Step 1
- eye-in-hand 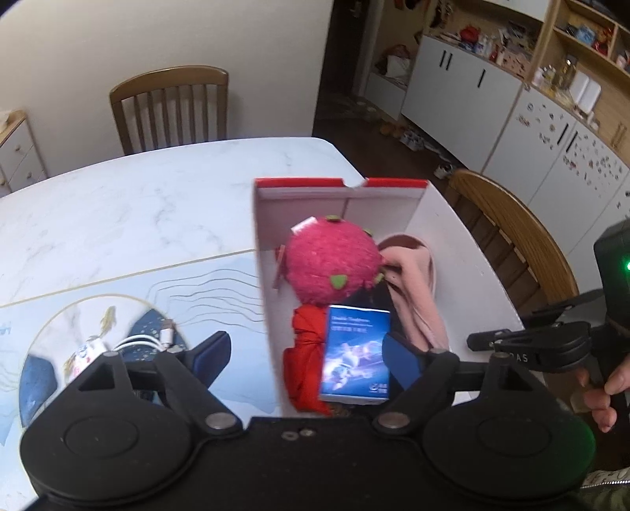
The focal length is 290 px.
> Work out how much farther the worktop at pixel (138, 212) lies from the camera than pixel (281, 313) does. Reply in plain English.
About 2.5 inches.
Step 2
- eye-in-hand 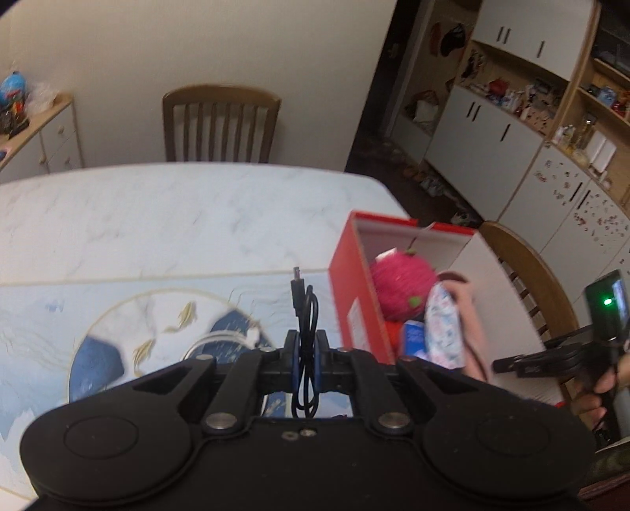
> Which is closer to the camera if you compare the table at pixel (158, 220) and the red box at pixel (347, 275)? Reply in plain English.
I'd say the red box.
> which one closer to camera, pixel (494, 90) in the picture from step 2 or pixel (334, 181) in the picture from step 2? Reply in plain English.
Going with pixel (334, 181) in the picture from step 2.
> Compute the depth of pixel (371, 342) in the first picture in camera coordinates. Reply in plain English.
Estimated at 8.4 inches.
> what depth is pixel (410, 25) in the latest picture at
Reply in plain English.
Close to 79.3 inches.
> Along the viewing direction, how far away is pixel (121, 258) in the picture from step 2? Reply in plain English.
It's 13.4 inches away.
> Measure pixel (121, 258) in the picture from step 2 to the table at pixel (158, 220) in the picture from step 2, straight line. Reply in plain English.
3.5 inches or so.
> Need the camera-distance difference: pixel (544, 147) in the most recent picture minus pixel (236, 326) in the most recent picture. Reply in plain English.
by 37.2 inches
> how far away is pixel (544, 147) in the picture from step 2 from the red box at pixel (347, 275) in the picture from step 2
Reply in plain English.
Just about 72.8 inches.
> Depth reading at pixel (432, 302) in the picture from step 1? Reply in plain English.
9.5 inches from the camera.
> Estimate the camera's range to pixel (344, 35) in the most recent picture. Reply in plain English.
34.7 inches.
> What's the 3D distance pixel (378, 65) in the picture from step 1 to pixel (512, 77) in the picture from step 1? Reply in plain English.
approx 58.5 inches
